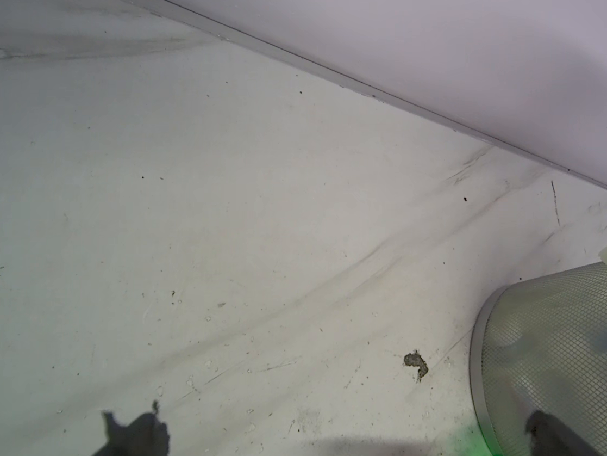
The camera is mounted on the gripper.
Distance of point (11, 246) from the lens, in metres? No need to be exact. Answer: around 0.25m
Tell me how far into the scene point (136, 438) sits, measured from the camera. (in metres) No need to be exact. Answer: around 0.09m
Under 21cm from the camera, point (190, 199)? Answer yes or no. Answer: no
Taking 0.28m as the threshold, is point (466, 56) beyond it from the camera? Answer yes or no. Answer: yes
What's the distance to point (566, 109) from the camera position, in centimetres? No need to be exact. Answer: around 46cm
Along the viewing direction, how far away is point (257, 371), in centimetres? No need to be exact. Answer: around 29cm
